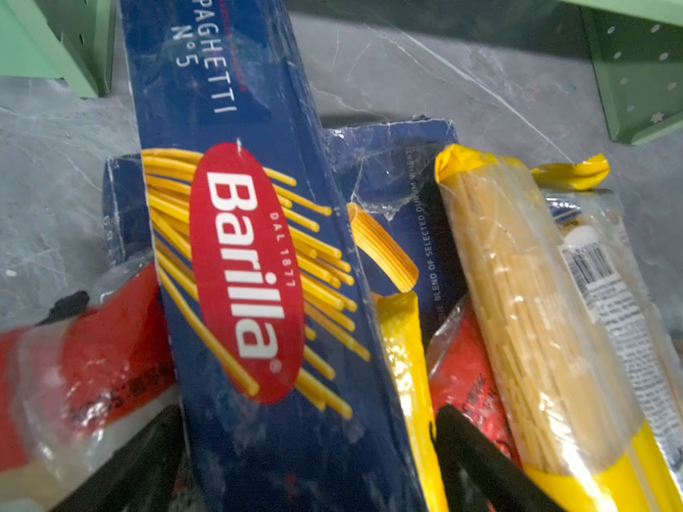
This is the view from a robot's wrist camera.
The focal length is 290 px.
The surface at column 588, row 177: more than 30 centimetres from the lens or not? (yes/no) no
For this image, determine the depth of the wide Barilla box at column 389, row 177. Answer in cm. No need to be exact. 18 centimetres
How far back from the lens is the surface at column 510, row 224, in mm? 143 millimetres
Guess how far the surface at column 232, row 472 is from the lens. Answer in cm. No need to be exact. 7 centimetres
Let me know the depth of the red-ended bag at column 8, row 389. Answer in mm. 82 millimetres
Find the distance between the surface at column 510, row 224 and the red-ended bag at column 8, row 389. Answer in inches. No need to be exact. 8 inches
